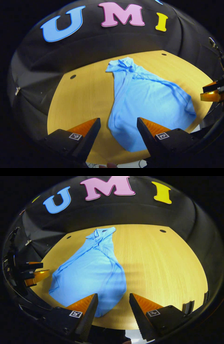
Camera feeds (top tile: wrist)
What's the camera depth reading for pixel (57, 71)? Answer: That's 530 mm.
What's the camera depth reading for the light blue polo shirt at (147, 98)? Answer: That's 243 mm.
What's the camera depth reading for the wooden table at (81, 98)? Answer: That's 317 mm.
What's the camera depth reading for pixel (117, 49)? Answer: That's 557 mm.
What's the camera depth reading for pixel (63, 121)? Answer: That's 225 mm.
What's the camera depth reading for pixel (139, 42)? Answer: That's 521 mm.
Depth comparison between pixel (130, 103) and pixel (113, 71): which is farther? Answer: Pixel (113, 71) is deeper.
Camera-to-pixel (89, 116) range? Answer: It's 237 mm away.
